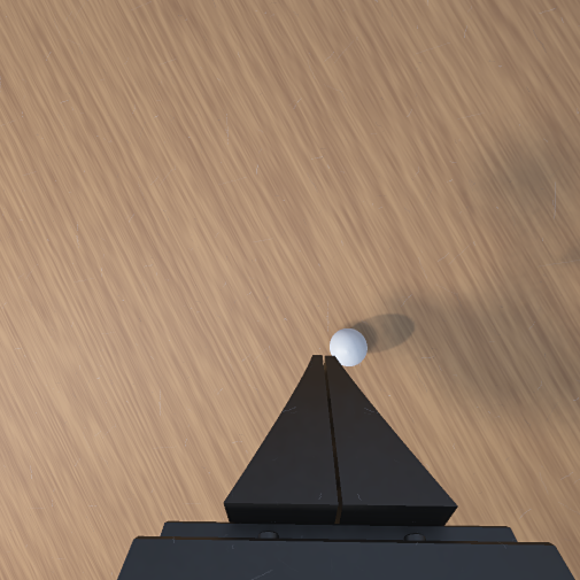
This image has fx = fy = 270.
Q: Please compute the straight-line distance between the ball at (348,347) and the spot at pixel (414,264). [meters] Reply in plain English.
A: Somewhere around 0.076 m.
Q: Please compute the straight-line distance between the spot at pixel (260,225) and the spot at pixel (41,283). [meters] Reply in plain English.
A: Somewhere around 0.222 m.
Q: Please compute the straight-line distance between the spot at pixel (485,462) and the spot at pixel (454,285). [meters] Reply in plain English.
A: Somewhere around 0.127 m.
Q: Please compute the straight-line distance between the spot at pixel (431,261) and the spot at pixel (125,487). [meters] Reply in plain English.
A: Somewhere around 0.330 m.
